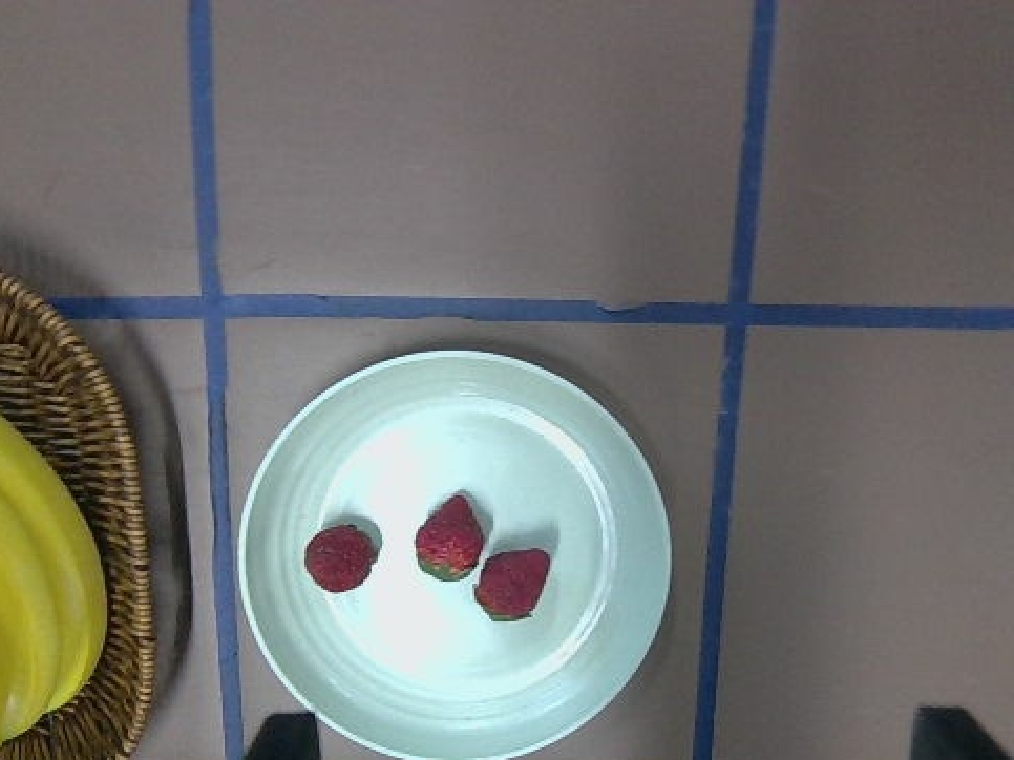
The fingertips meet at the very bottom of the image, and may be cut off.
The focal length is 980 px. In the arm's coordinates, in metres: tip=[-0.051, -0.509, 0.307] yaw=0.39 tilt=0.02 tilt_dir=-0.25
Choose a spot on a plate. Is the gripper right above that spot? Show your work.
Plate: pixel (569, 441)
Where the gripper would land: (573, 444)
Error right in the image ~ -0.001 m
Error up in the image ~ 0.001 m
Image right, in the arm's axes = (cos(yaw), sin(yaw)) = (cos(0.39), sin(0.39)) = (0.925, 0.380)
Image up, in the arm's axes = (-sin(yaw), cos(yaw)) = (-0.380, 0.925)
Move = error right * image right + error up * image up = -0.001 * (0.925, 0.380) + 0.001 * (-0.380, 0.925) = (-0.001, 0.001) m
New position = tip + move = (-0.051, -0.509) + (-0.001, 0.001) = (-0.052, -0.508) m
Distance to move = sqrt((-0.001)**2 + 0.001**2) = 0.001 m
Lined up (within 0.02 m)? 0.001 < 0.02, so yes
